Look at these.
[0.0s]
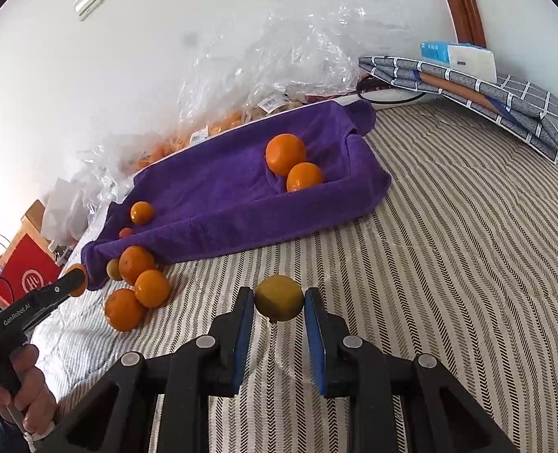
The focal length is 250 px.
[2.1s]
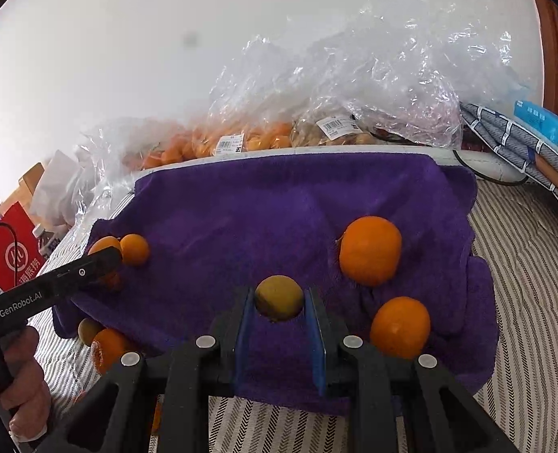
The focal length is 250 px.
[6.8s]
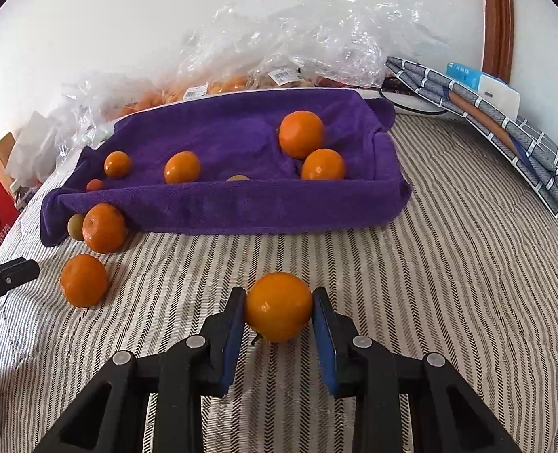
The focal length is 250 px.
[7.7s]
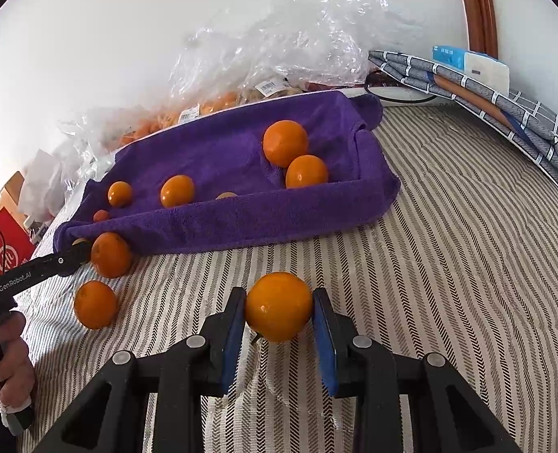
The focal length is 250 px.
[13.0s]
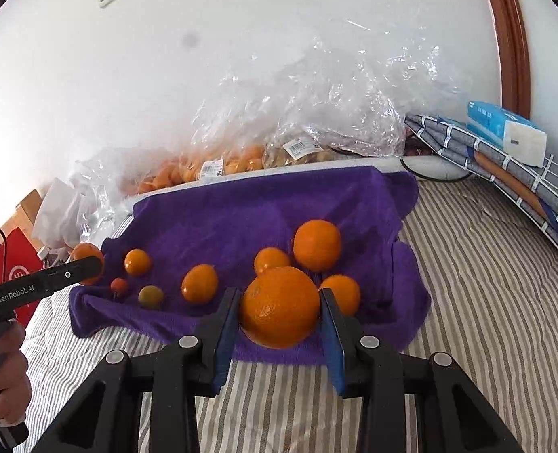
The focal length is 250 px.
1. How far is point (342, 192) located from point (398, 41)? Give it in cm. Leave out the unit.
20.7
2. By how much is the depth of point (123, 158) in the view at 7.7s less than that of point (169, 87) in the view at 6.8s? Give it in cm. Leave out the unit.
9.3
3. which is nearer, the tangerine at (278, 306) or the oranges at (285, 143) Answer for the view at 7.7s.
tangerine
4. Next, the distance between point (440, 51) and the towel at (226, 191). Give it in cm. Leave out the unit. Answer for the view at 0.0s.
39.3
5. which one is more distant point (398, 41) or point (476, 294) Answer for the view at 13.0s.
point (398, 41)
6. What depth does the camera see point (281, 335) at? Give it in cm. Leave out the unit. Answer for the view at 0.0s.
13.9
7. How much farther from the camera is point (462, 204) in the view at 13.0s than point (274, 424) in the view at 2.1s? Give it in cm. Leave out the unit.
13.6
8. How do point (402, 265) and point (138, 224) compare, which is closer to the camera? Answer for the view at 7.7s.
point (402, 265)
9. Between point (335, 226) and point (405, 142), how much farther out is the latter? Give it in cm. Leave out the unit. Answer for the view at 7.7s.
7.3
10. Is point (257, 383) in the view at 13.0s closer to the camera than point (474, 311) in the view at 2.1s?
No
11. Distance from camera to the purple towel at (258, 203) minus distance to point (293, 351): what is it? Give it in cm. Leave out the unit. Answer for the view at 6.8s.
4.1
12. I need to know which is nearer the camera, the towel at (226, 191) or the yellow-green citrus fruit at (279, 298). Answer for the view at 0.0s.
yellow-green citrus fruit
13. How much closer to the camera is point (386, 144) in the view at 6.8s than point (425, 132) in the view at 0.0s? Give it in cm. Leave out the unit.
6.8
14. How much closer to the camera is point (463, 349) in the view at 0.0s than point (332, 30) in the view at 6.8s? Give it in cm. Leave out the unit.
20.9
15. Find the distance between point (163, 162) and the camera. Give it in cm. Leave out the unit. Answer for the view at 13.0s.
47.0
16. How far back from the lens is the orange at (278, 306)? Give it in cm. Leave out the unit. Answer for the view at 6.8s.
10.3
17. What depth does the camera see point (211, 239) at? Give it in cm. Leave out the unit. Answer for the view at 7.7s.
17.5
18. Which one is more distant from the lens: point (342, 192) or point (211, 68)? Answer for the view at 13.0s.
point (211, 68)
